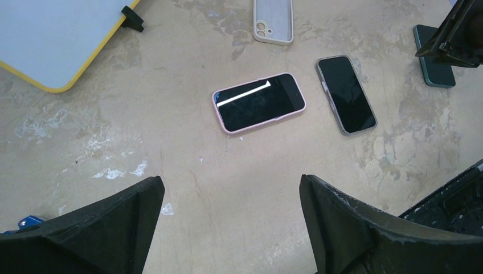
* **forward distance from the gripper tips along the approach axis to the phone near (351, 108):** 254 mm.
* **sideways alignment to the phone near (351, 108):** 198 mm to the right.
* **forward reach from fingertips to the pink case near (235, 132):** 182 mm.
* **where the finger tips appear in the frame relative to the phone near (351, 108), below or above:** Below.
